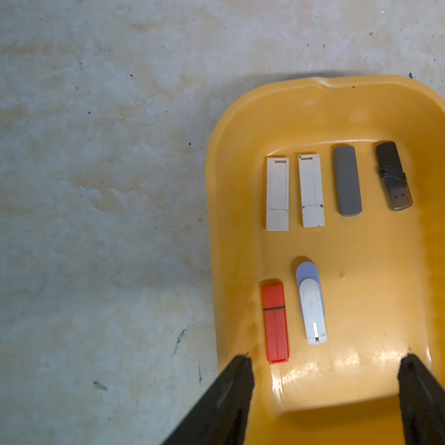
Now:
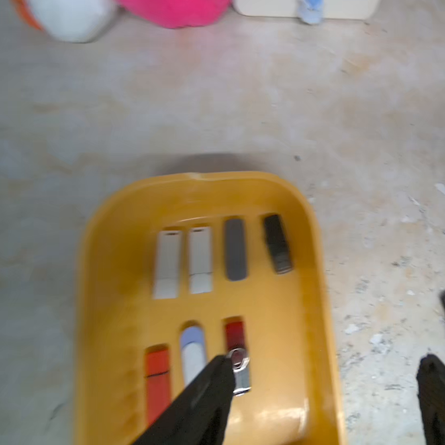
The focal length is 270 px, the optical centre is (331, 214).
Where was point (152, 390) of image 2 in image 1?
[269, 323]
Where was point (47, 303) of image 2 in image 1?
[165, 230]
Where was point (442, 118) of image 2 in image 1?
out of view
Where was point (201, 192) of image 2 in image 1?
[320, 107]
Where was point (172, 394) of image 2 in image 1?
[290, 329]
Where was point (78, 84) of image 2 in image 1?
out of view
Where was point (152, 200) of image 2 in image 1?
[269, 115]
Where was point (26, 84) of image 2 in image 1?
out of view
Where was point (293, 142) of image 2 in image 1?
[405, 57]
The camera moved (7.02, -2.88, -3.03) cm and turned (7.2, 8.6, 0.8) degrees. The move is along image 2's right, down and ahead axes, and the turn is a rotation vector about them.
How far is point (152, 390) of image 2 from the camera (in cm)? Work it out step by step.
In image 1: (269, 323)
Lens distortion: small, but non-square pixels can throw off triangulation
Estimated depth: about 21.9 cm
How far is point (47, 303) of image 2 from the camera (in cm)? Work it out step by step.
In image 1: (165, 230)
Lens distortion: small, but non-square pixels can throw off triangulation
Estimated depth: about 22.4 cm
